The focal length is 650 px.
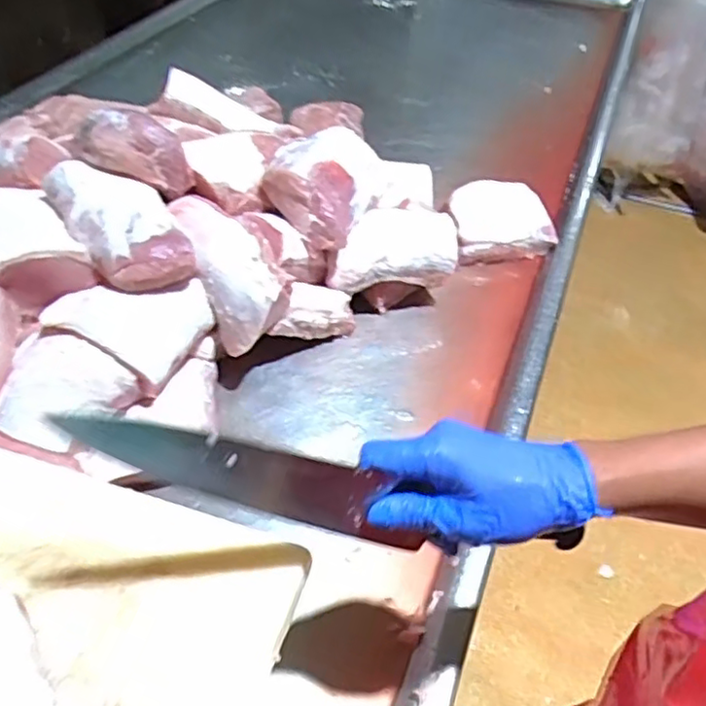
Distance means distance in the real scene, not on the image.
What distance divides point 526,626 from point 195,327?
3.604 ft

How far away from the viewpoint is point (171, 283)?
0.697 m

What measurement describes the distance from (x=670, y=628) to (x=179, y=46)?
1.748 meters

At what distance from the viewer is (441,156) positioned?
4.037ft

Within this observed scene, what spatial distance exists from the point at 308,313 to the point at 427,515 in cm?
43.3

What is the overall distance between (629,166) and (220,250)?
93.36 inches

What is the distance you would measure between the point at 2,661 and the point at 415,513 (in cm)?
25.5

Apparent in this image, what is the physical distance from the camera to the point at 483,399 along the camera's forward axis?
2.620ft

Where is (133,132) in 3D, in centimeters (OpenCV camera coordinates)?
(-24.7, -24.8, 73.0)

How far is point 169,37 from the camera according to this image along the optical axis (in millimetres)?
1632

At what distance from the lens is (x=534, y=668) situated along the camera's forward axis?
1.388 meters

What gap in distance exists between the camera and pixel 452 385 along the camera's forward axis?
31.72 inches

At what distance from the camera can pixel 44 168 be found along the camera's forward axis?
786 millimetres

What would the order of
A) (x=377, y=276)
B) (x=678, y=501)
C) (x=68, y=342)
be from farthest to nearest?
(x=377, y=276) → (x=68, y=342) → (x=678, y=501)

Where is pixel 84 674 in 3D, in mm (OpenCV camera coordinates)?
(-165, 197, 398)

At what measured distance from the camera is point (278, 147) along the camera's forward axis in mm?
806

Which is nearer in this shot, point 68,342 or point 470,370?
point 68,342

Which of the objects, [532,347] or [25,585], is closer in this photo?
[25,585]

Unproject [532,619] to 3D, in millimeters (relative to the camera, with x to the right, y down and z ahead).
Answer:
(397, 591, 1438)

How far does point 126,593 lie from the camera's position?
432mm

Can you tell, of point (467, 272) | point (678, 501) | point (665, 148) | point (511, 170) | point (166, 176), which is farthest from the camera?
point (665, 148)

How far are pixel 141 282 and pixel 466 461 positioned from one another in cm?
43.5
